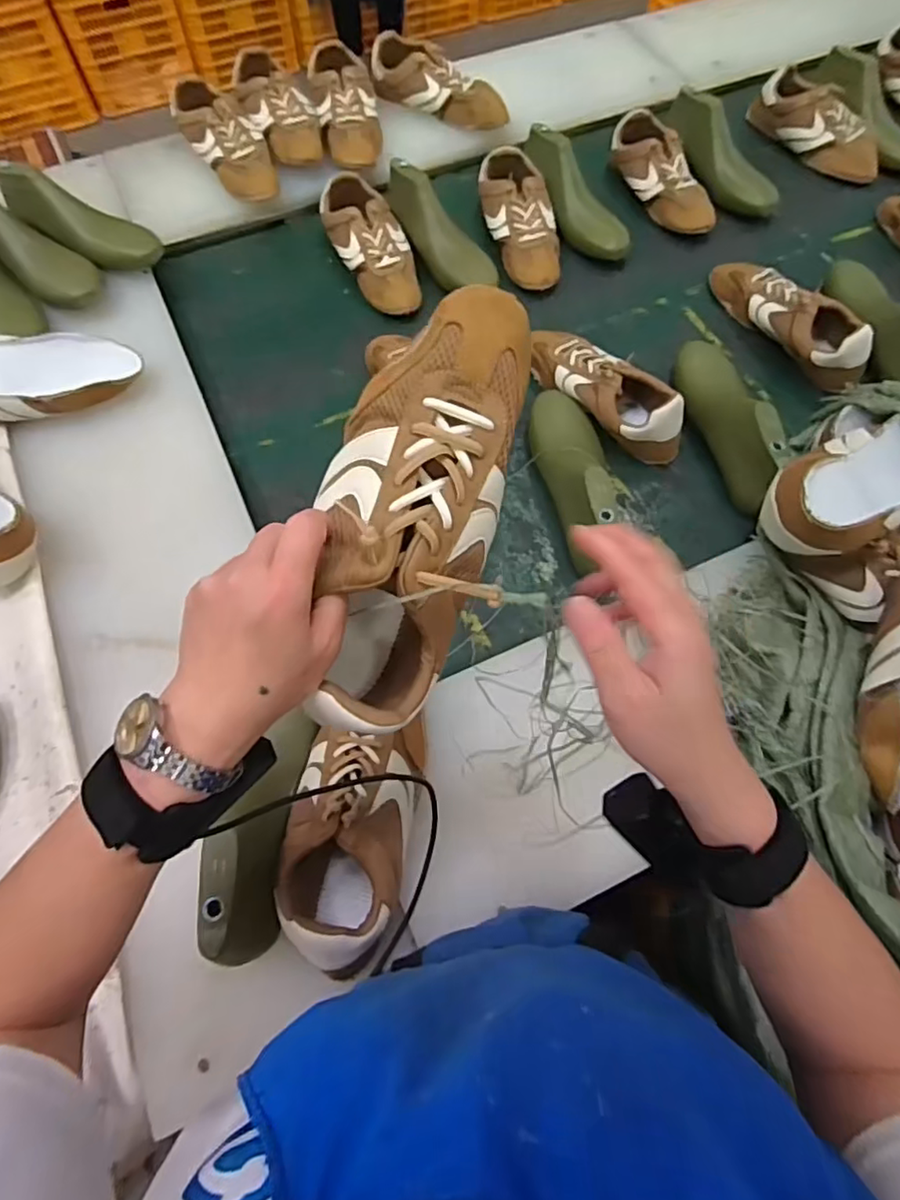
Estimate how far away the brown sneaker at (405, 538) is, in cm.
34.8
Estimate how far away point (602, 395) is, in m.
0.78
